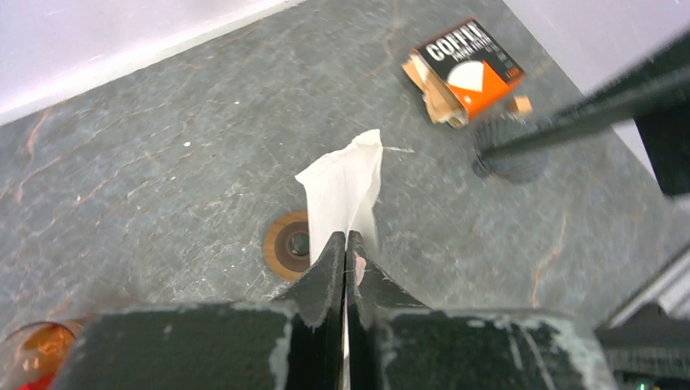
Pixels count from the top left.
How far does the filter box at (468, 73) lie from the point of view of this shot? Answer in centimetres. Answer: 54.7 centimetres
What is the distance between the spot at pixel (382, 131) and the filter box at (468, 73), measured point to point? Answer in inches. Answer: 6.3 inches
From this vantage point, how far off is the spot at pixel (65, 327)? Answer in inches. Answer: 13.4 inches
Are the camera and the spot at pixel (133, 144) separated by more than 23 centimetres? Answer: Yes
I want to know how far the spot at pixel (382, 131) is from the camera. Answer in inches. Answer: 22.1 inches
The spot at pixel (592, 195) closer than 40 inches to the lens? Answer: Yes
